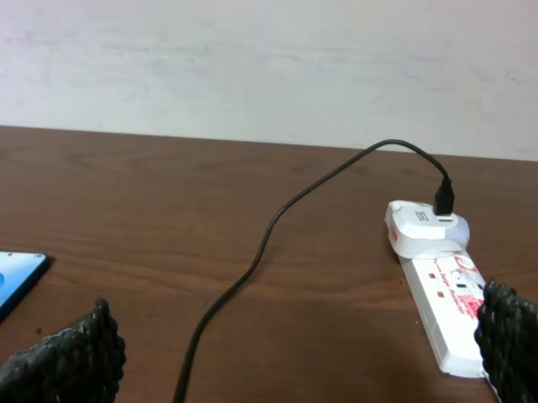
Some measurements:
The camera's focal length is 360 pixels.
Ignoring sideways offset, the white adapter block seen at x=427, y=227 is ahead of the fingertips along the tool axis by 21.7 cm.
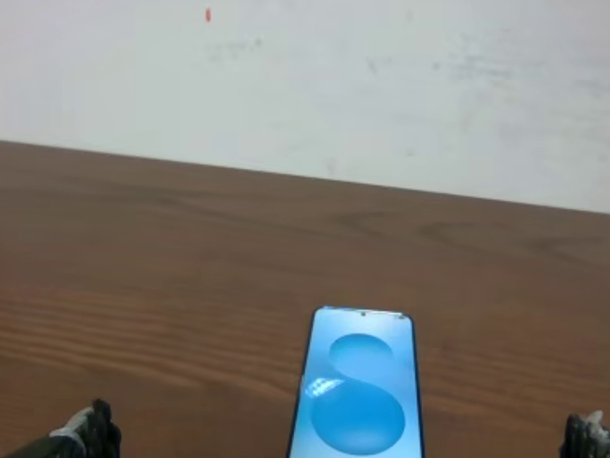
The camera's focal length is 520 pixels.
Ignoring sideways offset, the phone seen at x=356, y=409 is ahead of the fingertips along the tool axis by 16.9 cm.
